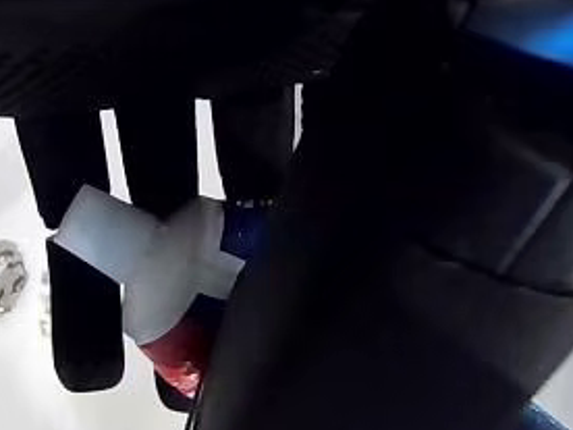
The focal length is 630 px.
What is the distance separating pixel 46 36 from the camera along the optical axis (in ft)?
0.208

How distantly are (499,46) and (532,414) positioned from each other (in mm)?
54

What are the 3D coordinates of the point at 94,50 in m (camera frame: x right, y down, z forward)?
(-0.021, -0.017, 0.068)

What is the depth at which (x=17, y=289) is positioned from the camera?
17.78 inches

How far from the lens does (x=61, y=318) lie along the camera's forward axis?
5.40 inches

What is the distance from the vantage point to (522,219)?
48 mm

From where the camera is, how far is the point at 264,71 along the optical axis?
7.6cm

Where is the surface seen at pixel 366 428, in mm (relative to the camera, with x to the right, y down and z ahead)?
(8, 21, 60)

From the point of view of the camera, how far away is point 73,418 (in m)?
0.493

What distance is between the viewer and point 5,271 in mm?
438

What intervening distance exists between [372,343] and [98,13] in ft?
0.129

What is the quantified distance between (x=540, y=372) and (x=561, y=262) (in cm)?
1.2

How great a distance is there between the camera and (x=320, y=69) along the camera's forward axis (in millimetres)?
77

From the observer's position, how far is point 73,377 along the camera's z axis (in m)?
0.144

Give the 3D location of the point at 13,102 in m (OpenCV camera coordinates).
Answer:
(-0.034, -0.014, 0.078)
